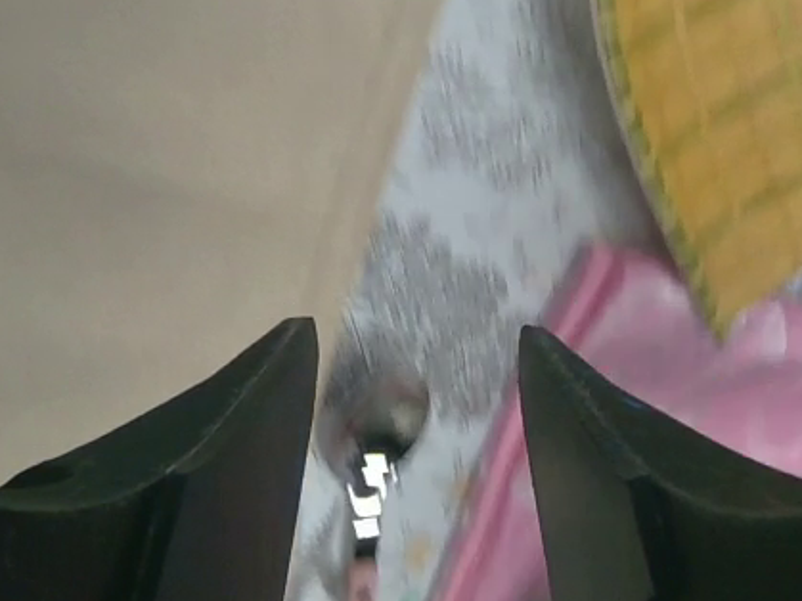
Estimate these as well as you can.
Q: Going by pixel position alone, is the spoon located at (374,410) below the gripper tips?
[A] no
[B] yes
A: B
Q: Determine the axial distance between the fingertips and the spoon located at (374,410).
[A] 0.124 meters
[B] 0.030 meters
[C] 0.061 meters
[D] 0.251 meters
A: C
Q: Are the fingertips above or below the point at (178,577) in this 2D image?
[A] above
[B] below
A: A
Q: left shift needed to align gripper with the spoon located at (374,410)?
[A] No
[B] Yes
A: B
